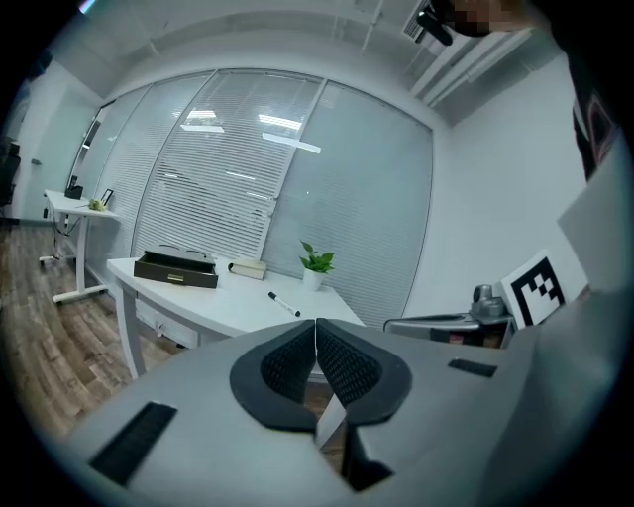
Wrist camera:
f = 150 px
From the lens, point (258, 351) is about 6 cm away.
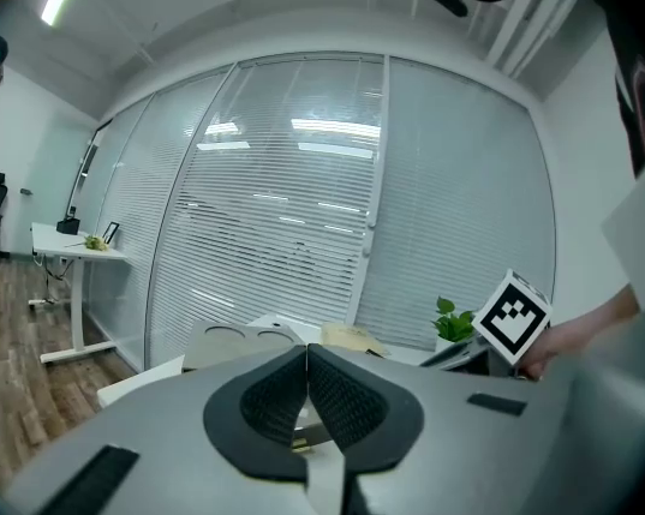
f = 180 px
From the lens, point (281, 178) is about 76 cm away.
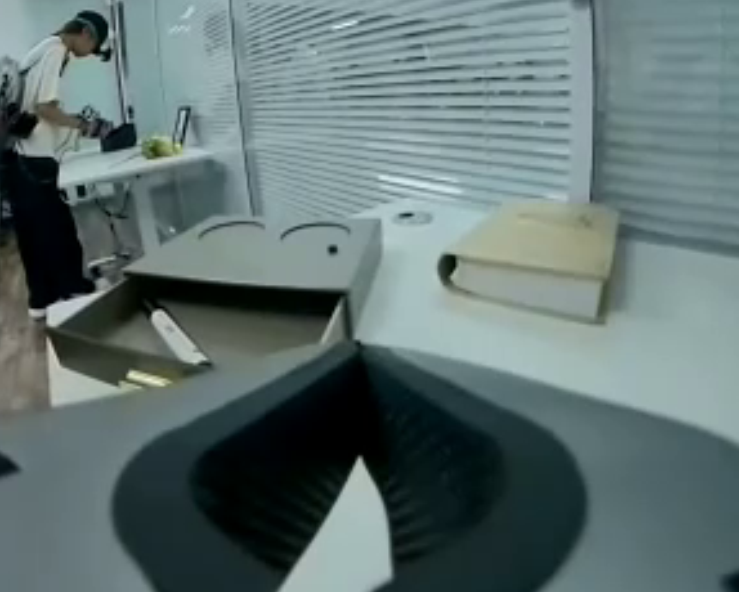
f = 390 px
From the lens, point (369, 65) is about 68 cm away.
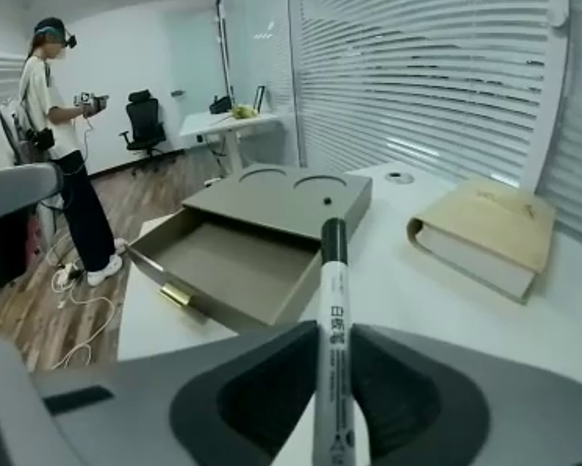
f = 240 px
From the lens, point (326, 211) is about 28 cm away.
